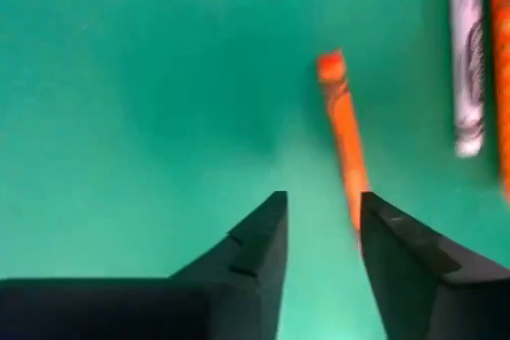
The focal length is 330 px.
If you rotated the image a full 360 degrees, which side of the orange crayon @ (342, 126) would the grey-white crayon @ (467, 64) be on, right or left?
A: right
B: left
A: right
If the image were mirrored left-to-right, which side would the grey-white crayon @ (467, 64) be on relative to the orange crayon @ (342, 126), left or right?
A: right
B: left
B: left
